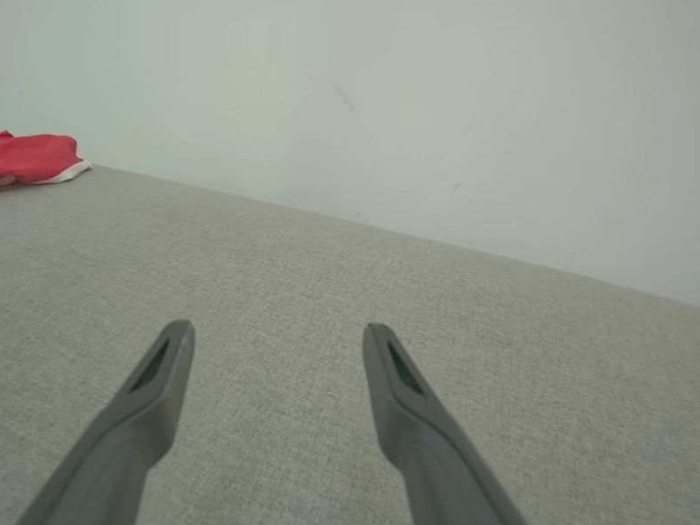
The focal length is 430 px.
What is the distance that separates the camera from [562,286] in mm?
350

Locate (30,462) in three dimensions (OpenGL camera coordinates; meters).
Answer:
(-0.127, -0.080, -0.153)

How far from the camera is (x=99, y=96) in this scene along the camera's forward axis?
681 millimetres

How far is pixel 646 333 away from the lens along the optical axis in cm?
30.8

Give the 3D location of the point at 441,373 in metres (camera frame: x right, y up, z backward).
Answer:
(0.046, -0.057, -0.231)

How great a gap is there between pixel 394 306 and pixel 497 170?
1.127 feet

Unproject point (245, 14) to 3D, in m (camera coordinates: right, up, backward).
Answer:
(-0.136, 0.323, -0.554)

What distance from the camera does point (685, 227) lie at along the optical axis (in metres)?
0.53

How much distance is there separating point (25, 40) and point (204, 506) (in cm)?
87.4

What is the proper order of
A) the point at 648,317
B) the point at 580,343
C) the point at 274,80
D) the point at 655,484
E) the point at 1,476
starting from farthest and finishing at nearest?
the point at 274,80 → the point at 648,317 → the point at 580,343 → the point at 655,484 → the point at 1,476

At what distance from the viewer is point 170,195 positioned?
406 millimetres

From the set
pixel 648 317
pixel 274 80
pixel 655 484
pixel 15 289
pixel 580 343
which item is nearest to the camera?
pixel 655 484

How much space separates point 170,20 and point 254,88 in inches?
6.19

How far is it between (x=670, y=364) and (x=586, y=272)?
32.1 centimetres

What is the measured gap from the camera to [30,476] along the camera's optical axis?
0.489 feet

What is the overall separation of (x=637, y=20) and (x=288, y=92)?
38.2cm

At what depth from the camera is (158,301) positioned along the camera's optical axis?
0.24 metres

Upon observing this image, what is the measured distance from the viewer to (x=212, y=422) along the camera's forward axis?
7.10 inches

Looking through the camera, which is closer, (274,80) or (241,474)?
(241,474)

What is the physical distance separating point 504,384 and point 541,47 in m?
0.40

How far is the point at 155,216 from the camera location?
348 mm

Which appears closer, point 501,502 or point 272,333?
point 501,502

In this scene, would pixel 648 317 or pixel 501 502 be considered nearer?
pixel 501 502
